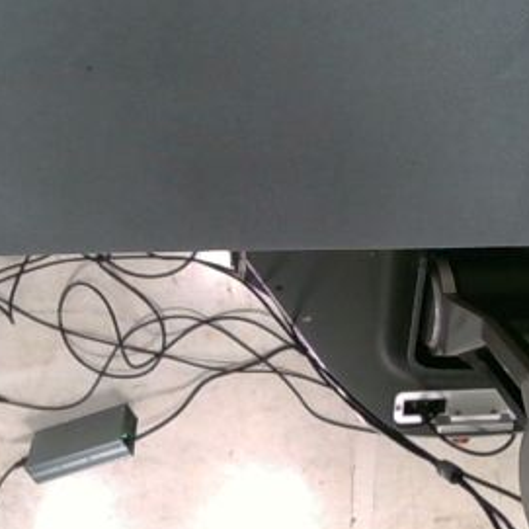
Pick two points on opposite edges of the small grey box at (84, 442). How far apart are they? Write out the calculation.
Real size ≈ 21.9 cm
Edges: (28, 459), (136, 427)
Size in pixels = √((136 - 28)² + (459 - 427)²) = 113 px
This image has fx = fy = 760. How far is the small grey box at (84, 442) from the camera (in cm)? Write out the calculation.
Depth = focal length · real size / size in pixels = 760 · 21.9 / 113 = 147.3 cm
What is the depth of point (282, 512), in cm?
166.0
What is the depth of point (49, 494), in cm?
160.9
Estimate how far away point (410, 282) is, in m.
0.938
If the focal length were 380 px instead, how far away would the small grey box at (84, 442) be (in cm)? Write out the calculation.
Depth = focal length · real size / size in pixels = 380 · 21.9 / 113 = 73.6 cm
